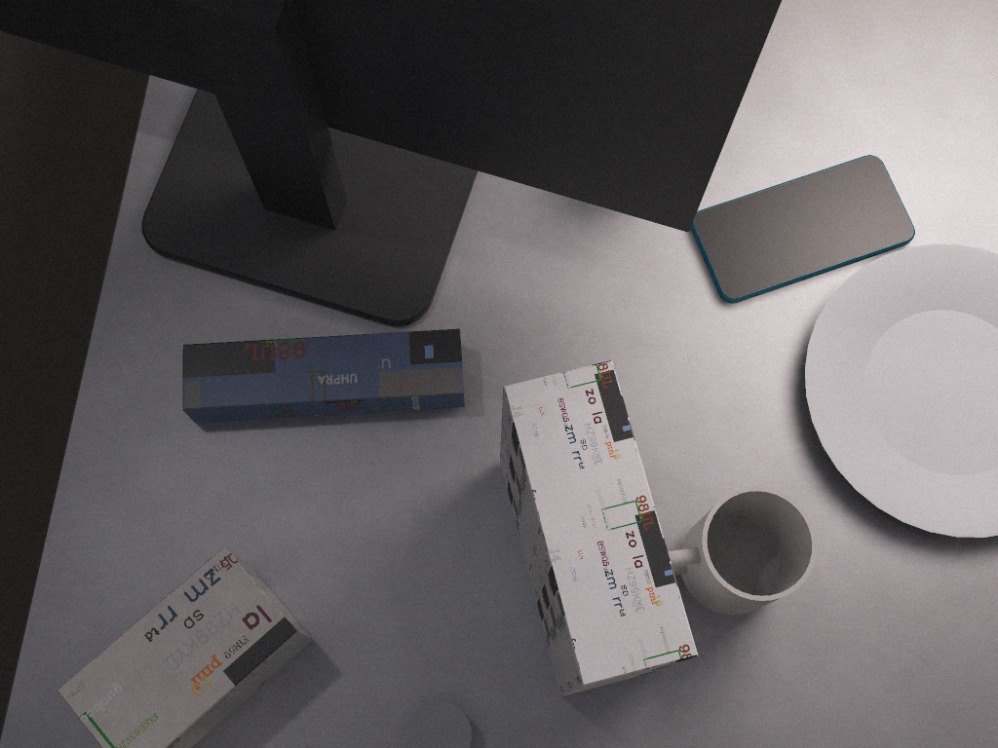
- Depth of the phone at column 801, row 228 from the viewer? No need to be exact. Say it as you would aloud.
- ninety-one centimetres
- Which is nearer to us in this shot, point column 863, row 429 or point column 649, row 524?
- point column 649, row 524
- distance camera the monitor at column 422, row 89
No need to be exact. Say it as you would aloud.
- seventy-one centimetres
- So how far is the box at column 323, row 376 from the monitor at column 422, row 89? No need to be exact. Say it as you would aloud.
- twenty-two centimetres
